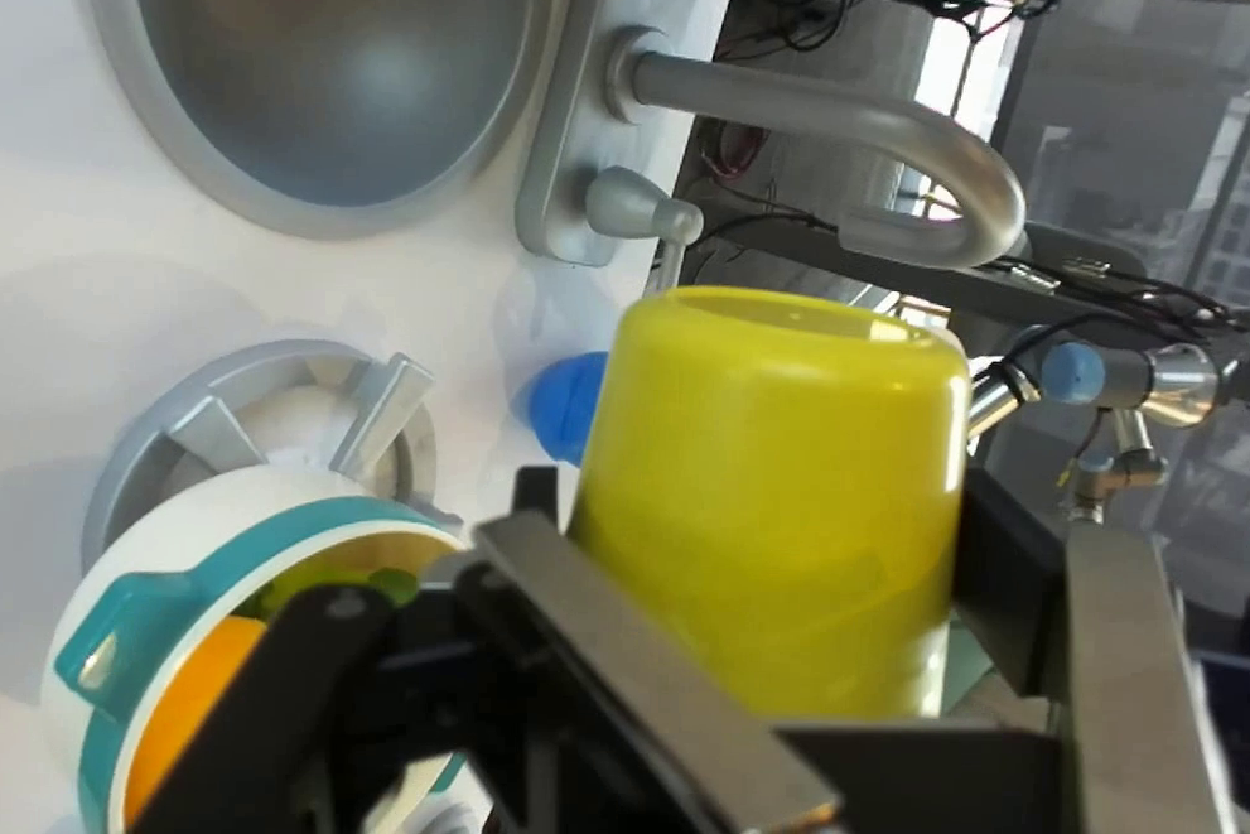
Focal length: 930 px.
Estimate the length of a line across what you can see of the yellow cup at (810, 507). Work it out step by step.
Real size ≈ 5.4 cm
Endpoints: (581, 483), (956, 523)
Apparent size = √((956 - 581)² + (523 - 483)²) = 377 px
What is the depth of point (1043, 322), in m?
1.49
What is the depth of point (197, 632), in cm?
22.0
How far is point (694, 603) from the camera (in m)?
0.12
